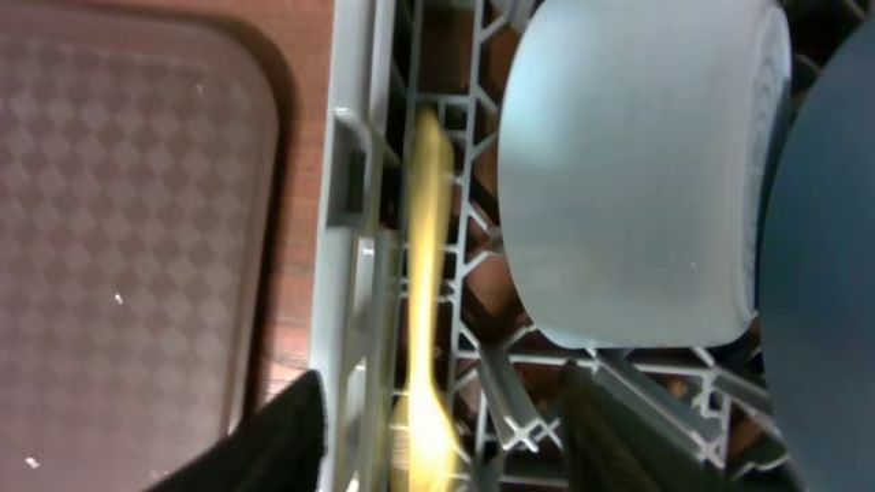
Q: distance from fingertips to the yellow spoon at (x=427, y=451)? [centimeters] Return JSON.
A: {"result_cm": 11.7}
